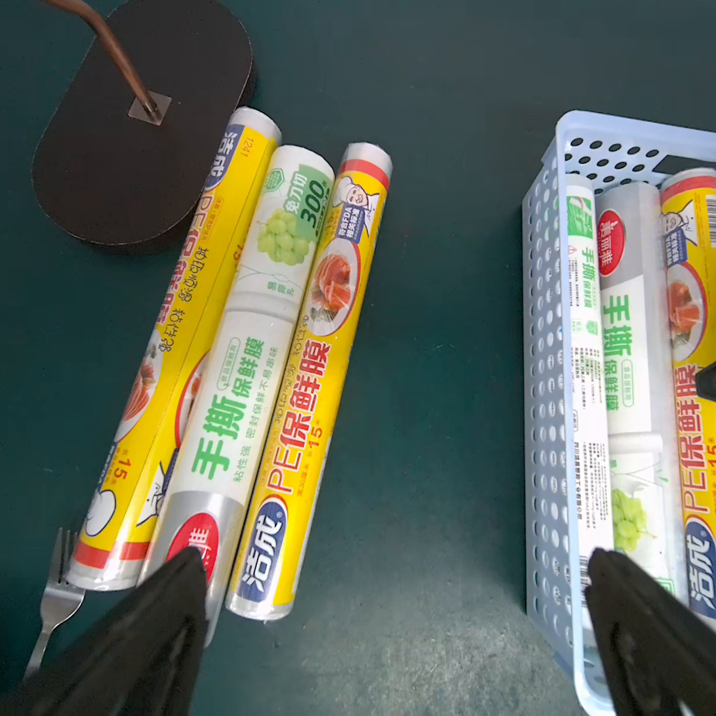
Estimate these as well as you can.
### Swiping the fork at 52,595 toward the gripper: right or left, from the camera's view?
Right

### If you cut the photo in half but wanted to keep the part of the basket at 543,385, which half would you keep, left or right?
Right

